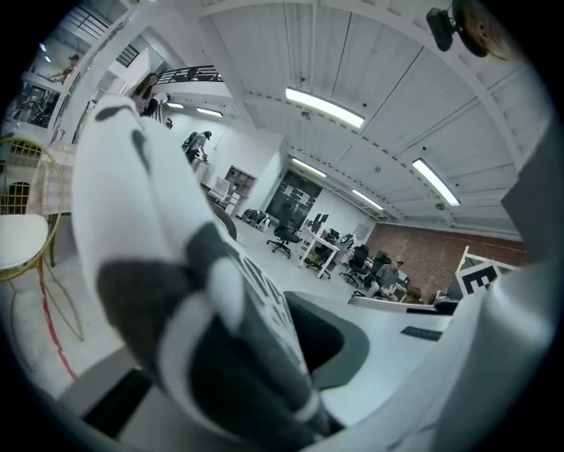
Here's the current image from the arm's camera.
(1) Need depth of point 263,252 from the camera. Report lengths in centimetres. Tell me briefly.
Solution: The distance from the camera to point 263,252 is 240.6 centimetres.
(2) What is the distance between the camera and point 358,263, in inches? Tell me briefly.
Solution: From the lens, point 358,263 is about 142.8 inches away.
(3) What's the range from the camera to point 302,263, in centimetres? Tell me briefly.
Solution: Point 302,263 has a depth from the camera of 260.5 centimetres.
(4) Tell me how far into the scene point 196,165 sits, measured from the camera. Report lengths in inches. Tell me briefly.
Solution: Measured from the camera, point 196,165 is 137.3 inches away.
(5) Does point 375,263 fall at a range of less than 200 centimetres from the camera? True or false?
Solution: false
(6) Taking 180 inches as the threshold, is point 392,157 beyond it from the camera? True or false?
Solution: false
